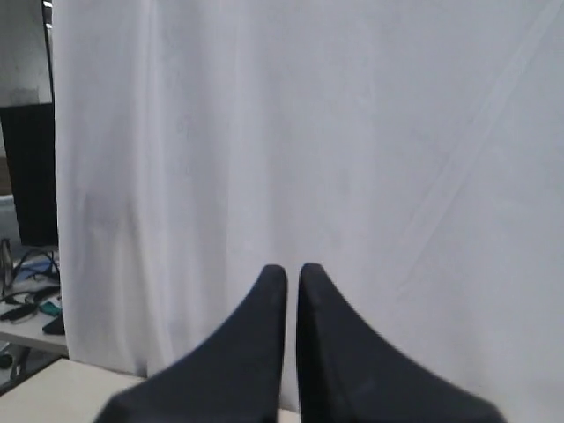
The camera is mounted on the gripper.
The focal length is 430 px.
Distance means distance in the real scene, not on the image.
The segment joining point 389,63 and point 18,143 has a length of 109.4cm.
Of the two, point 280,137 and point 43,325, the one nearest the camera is point 280,137.
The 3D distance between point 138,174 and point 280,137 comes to 27.7cm.
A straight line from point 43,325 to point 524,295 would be 107.3cm long.
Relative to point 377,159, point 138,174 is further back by 13.3cm.
